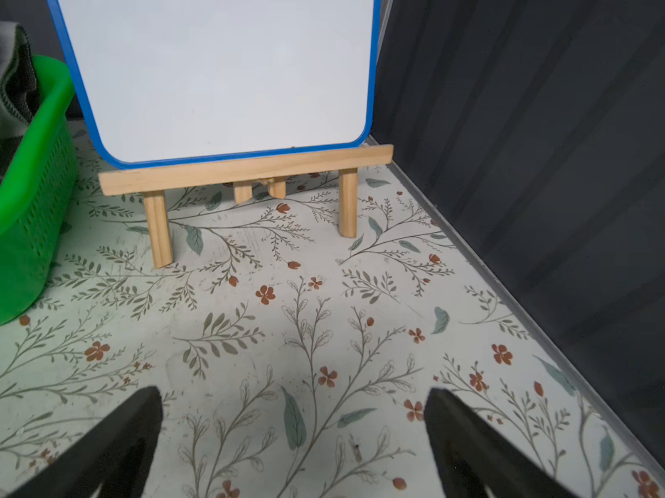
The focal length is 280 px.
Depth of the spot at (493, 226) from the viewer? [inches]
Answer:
13.9 inches
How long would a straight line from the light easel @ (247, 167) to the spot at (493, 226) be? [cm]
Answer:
29.2 centimetres
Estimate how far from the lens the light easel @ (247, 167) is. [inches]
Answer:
8.0 inches
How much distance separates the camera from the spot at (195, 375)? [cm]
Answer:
19.1 centimetres
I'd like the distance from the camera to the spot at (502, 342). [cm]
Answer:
26.7 centimetres
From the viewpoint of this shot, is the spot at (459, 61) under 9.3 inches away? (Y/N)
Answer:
N
